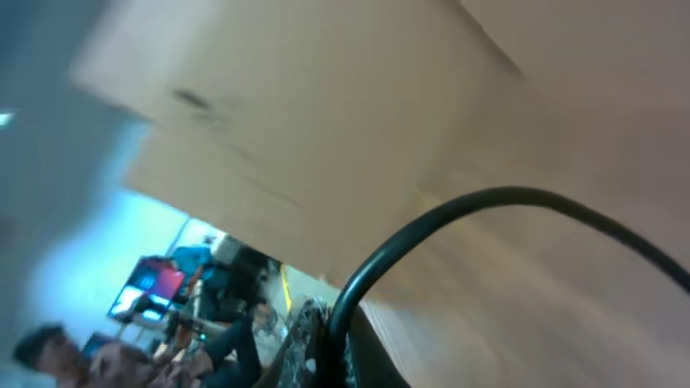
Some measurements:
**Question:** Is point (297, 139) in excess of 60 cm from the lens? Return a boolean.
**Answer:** true

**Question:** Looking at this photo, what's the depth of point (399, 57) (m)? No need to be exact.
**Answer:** 0.84 m

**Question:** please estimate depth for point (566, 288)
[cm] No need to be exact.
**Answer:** 55 cm

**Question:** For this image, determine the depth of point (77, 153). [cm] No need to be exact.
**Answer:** 332 cm

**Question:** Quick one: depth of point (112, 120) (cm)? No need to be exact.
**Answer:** 332 cm

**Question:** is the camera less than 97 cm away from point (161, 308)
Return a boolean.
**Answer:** false

